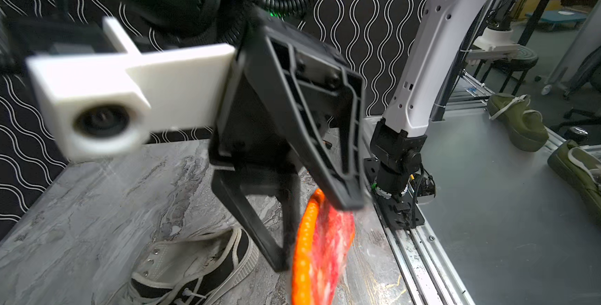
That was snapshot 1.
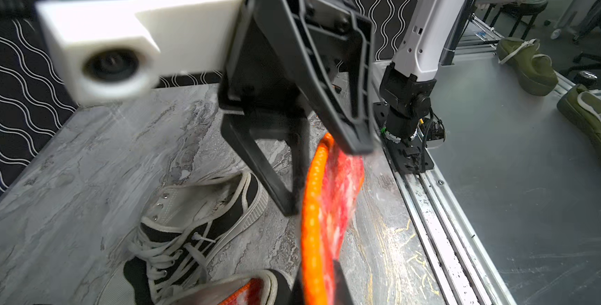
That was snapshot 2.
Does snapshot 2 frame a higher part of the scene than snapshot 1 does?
no
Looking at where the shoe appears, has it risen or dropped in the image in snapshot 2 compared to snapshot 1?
risen
